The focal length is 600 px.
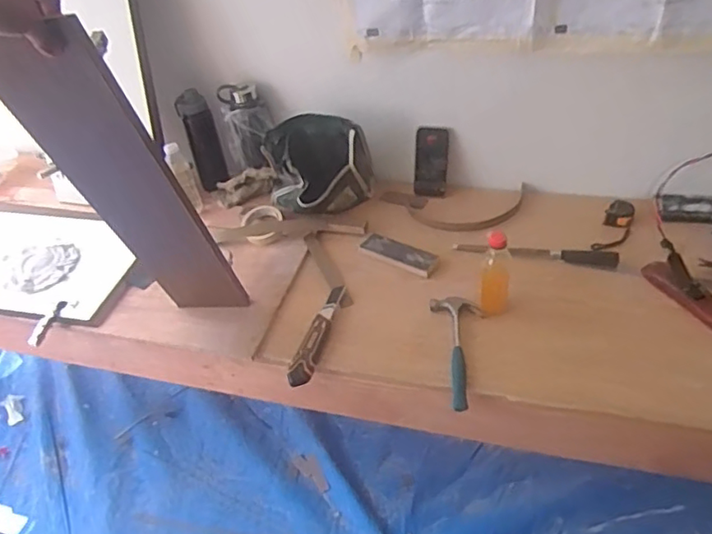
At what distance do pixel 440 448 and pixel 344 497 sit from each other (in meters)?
0.284

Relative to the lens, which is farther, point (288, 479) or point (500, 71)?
point (288, 479)

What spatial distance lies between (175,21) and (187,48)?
8.3 centimetres

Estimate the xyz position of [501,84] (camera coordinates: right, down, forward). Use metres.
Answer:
(0.304, -0.383, 1.258)

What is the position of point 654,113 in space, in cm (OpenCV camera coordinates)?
(59.4, -30.5, 119.8)

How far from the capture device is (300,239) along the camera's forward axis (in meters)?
1.369

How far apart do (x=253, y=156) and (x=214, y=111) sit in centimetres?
14.5

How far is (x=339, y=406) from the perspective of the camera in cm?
115.4

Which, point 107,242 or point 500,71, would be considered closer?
point 500,71

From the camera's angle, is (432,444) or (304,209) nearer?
(304,209)

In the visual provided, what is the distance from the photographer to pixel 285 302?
1262 millimetres

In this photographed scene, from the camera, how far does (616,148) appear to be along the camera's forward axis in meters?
1.273

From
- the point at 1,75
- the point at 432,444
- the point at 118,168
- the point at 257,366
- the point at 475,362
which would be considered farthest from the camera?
the point at 432,444

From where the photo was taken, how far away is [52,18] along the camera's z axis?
647mm

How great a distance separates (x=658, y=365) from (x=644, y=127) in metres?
0.500

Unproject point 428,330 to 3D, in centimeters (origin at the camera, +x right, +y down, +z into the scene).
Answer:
(13.7, 12.0, 112.9)

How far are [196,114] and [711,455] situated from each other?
1.279m

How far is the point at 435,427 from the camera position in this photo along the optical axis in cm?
109.8

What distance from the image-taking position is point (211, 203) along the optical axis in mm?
1513

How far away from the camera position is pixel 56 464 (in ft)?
5.742

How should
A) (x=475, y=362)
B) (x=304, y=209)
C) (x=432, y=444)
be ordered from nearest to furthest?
1. (x=475, y=362)
2. (x=304, y=209)
3. (x=432, y=444)

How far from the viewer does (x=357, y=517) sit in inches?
59.22

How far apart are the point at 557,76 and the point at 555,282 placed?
41.4 centimetres
